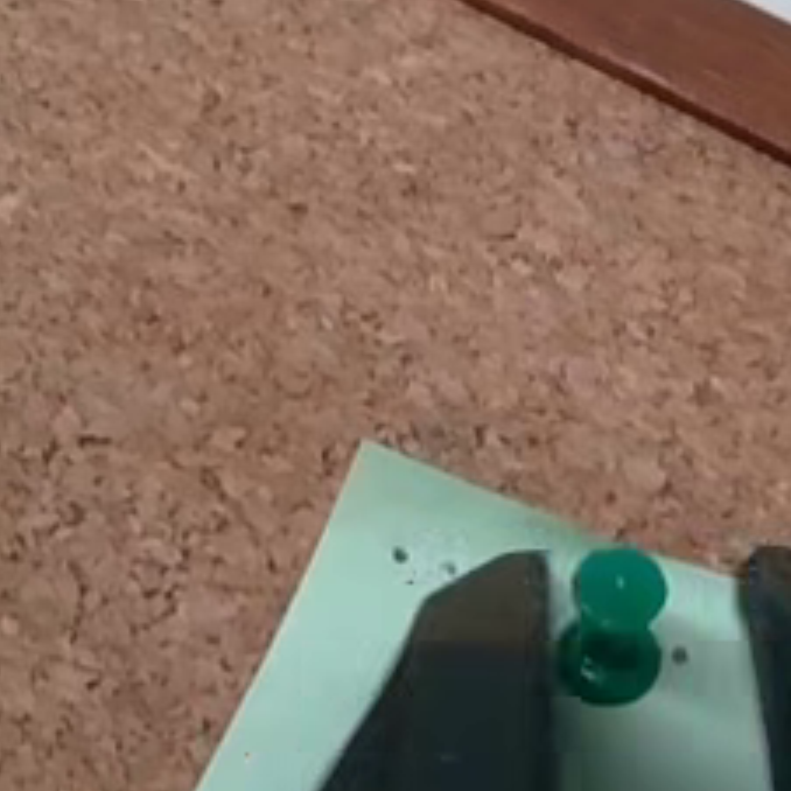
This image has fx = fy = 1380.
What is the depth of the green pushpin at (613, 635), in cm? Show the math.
Real size ≈ 1.2 cm
Endpoints: (609, 706), (618, 548)
Size in pixels = √((618 - 609)² + (706 - 548)²) = 158 px
Depth = focal length × real size / size in pixels = 1380 × 1.2 / 158 = 10.5 cm
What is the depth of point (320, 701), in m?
0.103
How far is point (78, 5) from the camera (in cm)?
14.6
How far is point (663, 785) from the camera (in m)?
0.100
